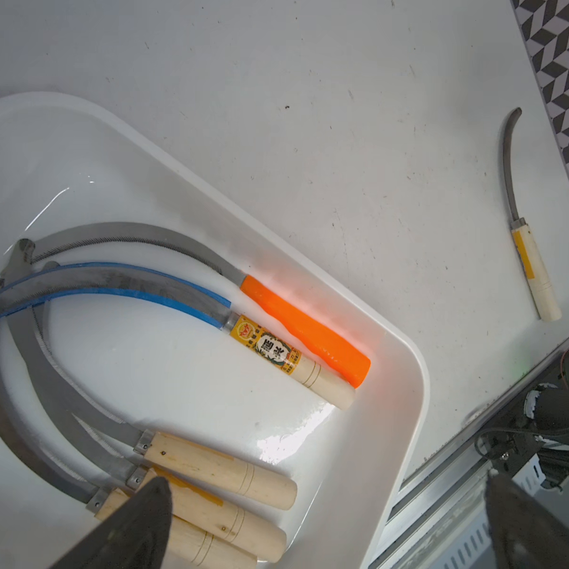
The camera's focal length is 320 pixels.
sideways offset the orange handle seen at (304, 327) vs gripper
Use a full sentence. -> Taken left-right from the claw, the orange handle seen at (304, 327) is located 0.5 cm to the left.
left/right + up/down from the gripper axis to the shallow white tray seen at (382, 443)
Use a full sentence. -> The gripper should go 6.4 cm to the right and 14.7 cm down.
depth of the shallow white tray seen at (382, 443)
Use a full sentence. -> From where the picture was taken, the shallow white tray seen at (382, 443) is about 28.7 cm away.
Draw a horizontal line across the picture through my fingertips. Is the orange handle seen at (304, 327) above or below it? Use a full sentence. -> In the picture, the orange handle seen at (304, 327) is above the fingertips.
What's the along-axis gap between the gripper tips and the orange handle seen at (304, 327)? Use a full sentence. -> Depth-wise, along the approach, the orange handle seen at (304, 327) lies in front of the fingers by 19.0 cm.
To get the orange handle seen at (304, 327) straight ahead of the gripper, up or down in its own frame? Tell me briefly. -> The gripper should go down.
